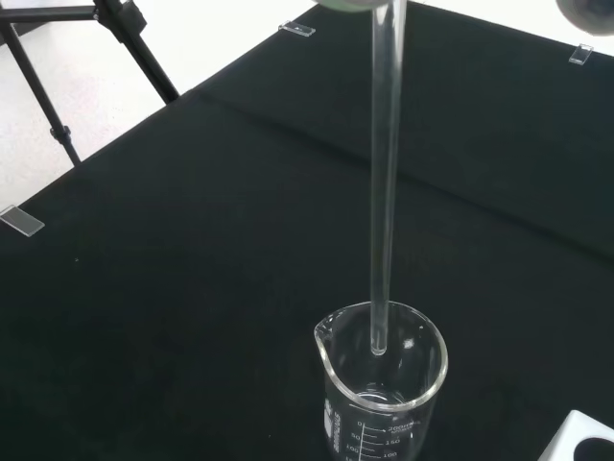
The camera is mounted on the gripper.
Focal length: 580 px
The point at (129, 363) — depth?

Roughly 17 inches from the viewpoint.

Could you estimate how far the point at (425, 44) is from the camera?

30 inches, roughly.

Tell me if the point at (268, 201) is nearer to the camera than 35 inches.

Yes

Work out which of the point at (257, 182) and the point at (68, 365) is closer to the camera.

Going with the point at (68, 365).

